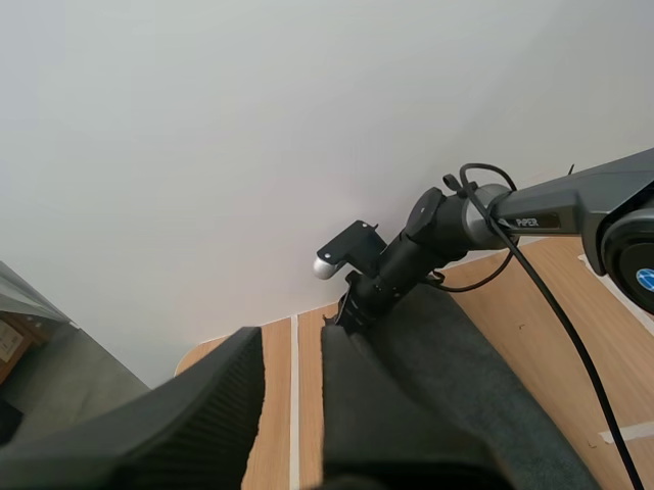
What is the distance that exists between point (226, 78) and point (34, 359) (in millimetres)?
2445

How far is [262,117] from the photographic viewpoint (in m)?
0.480

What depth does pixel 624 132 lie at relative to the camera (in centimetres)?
52.9

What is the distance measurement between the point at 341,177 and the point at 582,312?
1.160ft

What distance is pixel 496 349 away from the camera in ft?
1.639

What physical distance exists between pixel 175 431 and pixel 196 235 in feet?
1.758

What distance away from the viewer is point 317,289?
2.134 feet

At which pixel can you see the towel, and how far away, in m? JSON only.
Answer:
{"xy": [459, 366], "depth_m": 0.494}

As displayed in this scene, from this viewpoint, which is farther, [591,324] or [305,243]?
[305,243]

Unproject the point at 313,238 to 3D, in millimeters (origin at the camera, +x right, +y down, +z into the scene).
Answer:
(-30, -6, 590)

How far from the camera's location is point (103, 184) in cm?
51.3

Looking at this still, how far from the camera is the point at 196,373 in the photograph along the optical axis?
0.089 metres

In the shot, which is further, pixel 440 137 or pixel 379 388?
pixel 440 137

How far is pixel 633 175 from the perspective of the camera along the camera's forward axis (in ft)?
0.813

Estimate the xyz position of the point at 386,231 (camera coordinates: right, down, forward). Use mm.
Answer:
(79, -17, 593)

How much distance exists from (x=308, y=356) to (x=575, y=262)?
1.346ft

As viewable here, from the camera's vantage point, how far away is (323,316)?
621mm
